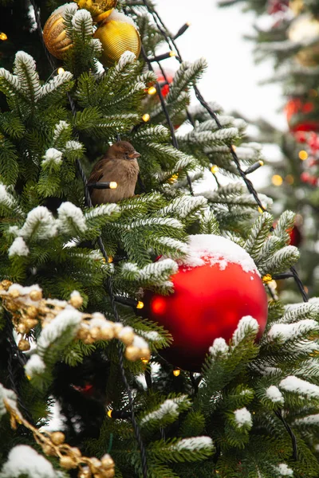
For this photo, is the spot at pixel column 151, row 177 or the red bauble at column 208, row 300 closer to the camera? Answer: the red bauble at column 208, row 300
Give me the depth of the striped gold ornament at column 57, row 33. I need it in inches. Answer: 47.7 inches
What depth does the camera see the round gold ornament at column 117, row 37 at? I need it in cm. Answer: 125.1 centimeters
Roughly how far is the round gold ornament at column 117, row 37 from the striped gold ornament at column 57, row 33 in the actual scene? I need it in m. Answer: 0.103 meters
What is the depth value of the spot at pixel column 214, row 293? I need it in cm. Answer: 107.2 centimeters
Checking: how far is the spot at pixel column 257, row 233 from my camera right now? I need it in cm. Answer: 123.0 centimeters
